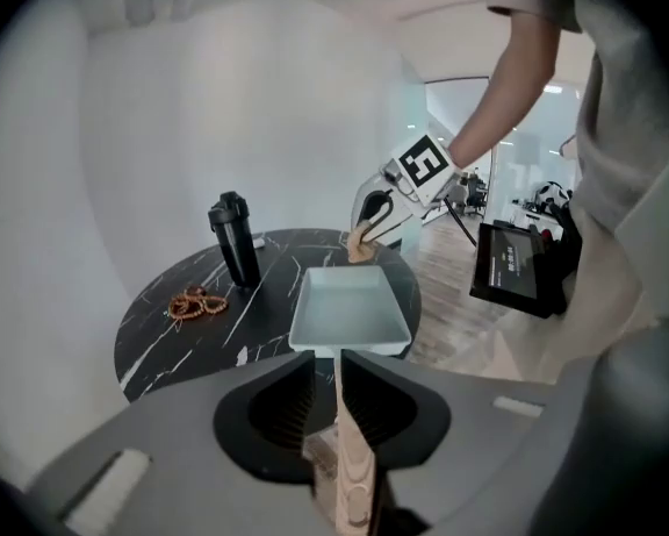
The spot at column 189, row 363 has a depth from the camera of 210 mm.
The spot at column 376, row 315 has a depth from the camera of 296 mm.
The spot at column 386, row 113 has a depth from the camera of 1289 mm.
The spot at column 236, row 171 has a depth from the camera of 768 mm.
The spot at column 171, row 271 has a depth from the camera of 481 mm.
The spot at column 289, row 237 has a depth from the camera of 680 mm.
